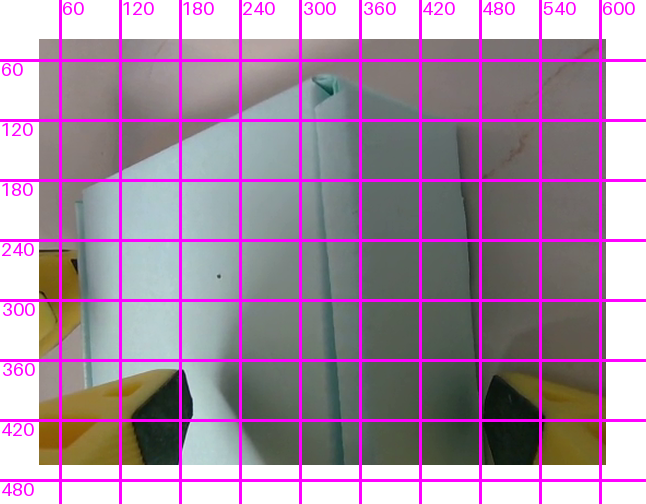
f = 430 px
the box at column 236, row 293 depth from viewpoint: 9.3cm
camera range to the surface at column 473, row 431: 9.2cm
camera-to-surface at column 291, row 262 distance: 8.0cm
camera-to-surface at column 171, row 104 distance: 20.0cm
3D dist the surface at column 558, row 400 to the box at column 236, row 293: 6.5cm
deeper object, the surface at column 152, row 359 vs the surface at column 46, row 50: The surface at column 46, row 50
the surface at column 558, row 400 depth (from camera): 7.6cm
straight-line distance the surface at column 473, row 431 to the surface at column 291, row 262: 5.4cm
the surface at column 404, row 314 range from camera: 7.7cm
